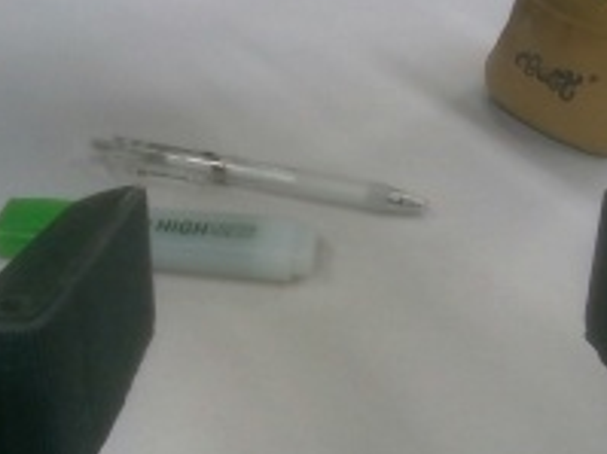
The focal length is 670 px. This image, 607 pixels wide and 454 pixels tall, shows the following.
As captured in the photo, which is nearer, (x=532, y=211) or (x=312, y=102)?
(x=532, y=211)

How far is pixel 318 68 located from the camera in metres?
0.346

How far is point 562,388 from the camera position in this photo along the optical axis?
0.211 meters

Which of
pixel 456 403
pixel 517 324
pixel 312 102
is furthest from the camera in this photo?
pixel 312 102

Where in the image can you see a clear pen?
[260,175]

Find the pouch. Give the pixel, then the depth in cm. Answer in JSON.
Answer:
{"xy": [596, 71], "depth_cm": 26.5}

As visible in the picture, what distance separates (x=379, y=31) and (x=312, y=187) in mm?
148

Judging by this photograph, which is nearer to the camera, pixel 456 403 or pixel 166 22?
pixel 456 403

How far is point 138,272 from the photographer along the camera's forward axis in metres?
0.098

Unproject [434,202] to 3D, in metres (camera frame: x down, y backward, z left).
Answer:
(-0.010, -0.271, -0.054)

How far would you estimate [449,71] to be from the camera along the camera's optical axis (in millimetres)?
344

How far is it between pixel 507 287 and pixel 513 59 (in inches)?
4.42

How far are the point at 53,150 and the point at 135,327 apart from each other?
0.222m

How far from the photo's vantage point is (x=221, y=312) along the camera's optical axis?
23.2 centimetres

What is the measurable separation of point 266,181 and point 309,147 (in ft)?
0.117

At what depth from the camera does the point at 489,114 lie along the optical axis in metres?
0.315

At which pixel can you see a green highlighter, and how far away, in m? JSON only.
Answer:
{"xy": [169, 239], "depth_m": 0.238}

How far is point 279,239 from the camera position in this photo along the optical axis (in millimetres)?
238

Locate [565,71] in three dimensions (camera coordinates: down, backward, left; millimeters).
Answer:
(-65, -273, -110)

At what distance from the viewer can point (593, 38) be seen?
25.8 centimetres
